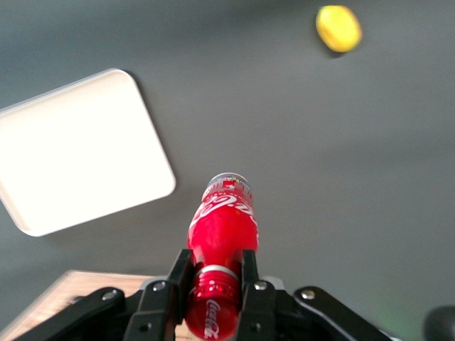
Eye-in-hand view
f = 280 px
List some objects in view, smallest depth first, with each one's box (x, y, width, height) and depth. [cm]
- yellow lemon: [316, 5, 46, 48], 46.0 cm
- white tray: [0, 69, 176, 167], 55.2 cm
- wooden board: [0, 271, 200, 70], 57.3 cm

